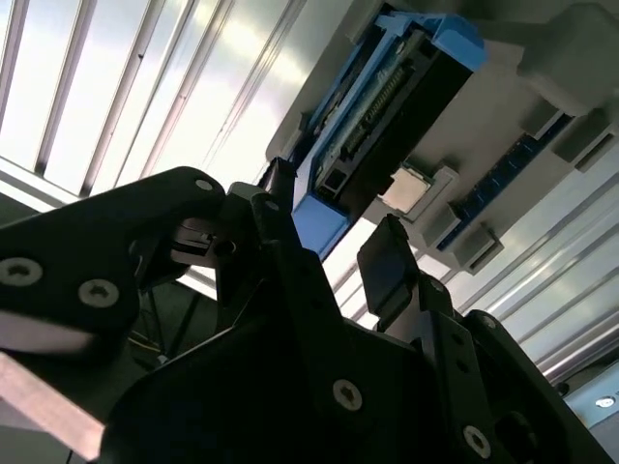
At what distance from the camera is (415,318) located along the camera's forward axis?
0.106 metres

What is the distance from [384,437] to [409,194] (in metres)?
0.249

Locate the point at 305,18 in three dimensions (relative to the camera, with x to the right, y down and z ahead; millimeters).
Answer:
(-2, -143, 258)

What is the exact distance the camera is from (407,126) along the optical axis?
0.452ft

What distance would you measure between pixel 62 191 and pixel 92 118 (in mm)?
79

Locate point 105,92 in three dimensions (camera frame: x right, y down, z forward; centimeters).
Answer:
(-15.4, -10.5, 29.1)

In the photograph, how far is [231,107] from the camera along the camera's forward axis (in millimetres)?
292

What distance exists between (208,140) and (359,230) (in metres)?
0.148

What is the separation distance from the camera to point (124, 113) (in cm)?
29.9

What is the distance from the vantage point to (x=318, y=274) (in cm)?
8.8

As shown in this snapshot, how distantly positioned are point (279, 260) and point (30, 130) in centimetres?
32.4

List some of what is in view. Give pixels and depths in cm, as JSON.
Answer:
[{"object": "disk", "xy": [387, 117], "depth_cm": 13.7}]

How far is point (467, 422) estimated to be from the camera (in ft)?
0.230

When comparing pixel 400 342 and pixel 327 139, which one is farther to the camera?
pixel 327 139

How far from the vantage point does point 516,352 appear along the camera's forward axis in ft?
0.347

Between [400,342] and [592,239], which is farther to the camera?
[592,239]

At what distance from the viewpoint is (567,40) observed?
130 mm
